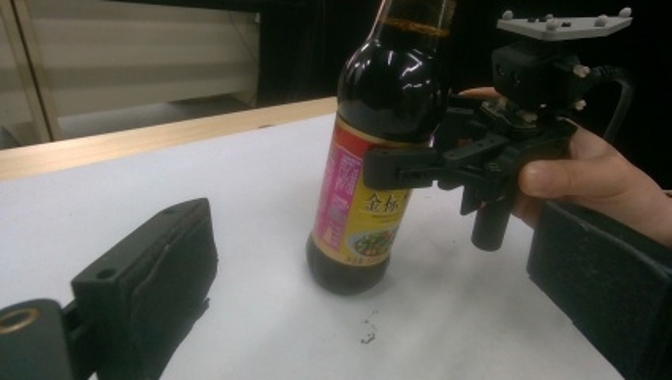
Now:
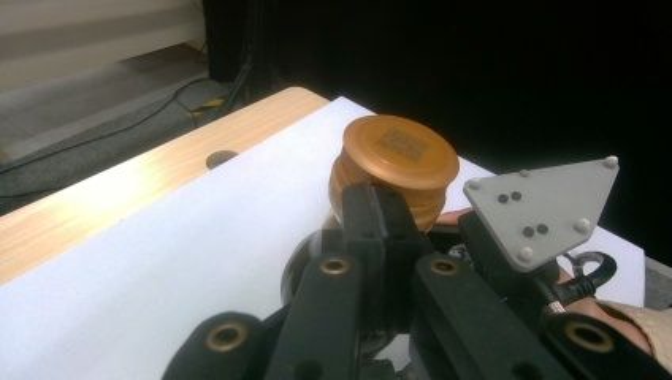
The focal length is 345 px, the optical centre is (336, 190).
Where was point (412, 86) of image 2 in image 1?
hidden
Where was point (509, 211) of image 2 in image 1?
[532, 22]
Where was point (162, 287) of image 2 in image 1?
[214, 187]
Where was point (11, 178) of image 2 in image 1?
hidden
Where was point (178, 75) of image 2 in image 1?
hidden
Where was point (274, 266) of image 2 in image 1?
[314, 191]
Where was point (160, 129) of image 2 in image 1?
hidden
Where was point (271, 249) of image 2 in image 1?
[312, 180]
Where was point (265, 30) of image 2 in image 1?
[311, 77]
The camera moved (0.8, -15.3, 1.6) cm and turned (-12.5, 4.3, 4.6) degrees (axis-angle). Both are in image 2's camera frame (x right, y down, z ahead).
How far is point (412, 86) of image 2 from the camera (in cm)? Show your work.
Match in image 1: hidden, so can't triangulate
Estimated depth ≈ 98.3 cm
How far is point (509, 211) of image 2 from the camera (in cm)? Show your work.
Match in image 1: (532, 22)
Lens distortion: small
With the camera's turn undone = (532, 22) rotated by (12.5, -4.3, -4.6) degrees = (507, -91)
Parallax in y = -91 − 211 = -302 px
Pixels from centre = -91 − 190 = -281 px
Depth = (focal length × move down − pixels from centre × move ahead) / parallax = (345 × (-15.3) − (-281) × 1.6) / (-302) = (-5278.5 − (-449.6)) / (-302) = -4828.9 / (-302) = 16.0 cm
